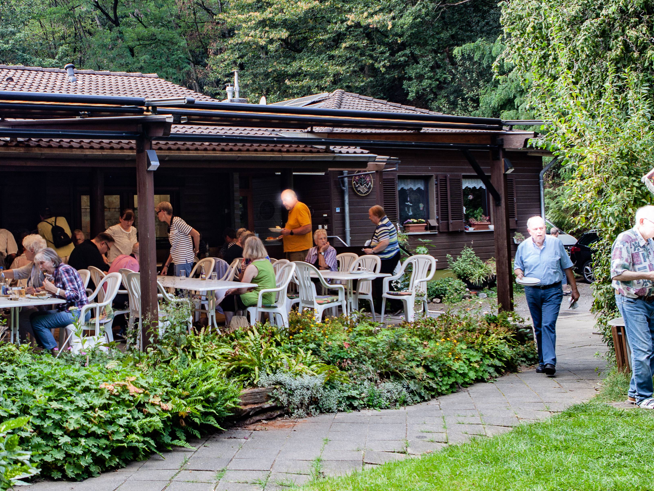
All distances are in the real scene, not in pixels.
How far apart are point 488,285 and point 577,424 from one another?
1151cm

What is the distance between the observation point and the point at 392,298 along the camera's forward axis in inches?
416

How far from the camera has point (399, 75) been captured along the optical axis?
2719cm

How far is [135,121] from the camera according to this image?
6.55 meters

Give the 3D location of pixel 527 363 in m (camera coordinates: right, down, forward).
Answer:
(2.08, 1.23, 7.41)

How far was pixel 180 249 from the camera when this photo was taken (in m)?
10.3

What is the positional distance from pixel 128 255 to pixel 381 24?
17518 mm

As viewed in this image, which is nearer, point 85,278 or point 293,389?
point 293,389

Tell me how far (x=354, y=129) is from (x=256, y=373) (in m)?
4.32

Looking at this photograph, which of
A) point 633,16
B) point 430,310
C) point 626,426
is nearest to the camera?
point 626,426

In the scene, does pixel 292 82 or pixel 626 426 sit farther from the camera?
pixel 292 82

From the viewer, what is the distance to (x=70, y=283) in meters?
7.06

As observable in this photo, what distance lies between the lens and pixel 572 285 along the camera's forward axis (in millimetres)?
7095

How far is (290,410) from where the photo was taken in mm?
5528

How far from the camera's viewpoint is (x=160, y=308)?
6975mm

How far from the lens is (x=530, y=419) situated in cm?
523

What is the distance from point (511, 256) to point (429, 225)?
24.5 feet

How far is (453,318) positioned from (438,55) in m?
20.5

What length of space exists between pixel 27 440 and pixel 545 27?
8372 mm

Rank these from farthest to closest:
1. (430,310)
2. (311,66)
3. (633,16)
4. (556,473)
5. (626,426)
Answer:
(311,66)
(430,310)
(633,16)
(626,426)
(556,473)

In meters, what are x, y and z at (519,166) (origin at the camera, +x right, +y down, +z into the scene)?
(5.02, -2.04, 18.59)

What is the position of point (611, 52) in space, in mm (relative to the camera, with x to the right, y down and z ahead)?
(3267, -2214, 8230)
